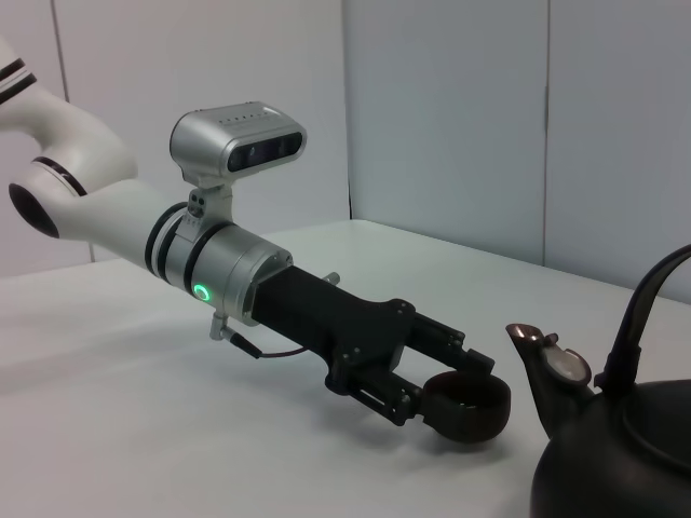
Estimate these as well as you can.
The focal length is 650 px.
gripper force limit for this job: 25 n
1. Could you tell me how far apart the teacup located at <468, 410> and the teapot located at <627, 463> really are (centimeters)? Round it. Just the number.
15
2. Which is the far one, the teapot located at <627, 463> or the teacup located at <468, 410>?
teacup
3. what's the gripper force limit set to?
it's set to 25 n.
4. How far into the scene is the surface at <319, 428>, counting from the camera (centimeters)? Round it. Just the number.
42
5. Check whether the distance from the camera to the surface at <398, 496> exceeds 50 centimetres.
No
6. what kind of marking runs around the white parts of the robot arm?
there are black bands around it.
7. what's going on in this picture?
a white robot arm with a black gripper is holding a small dark cup over a white surface, with a black kettle in the right foreground.
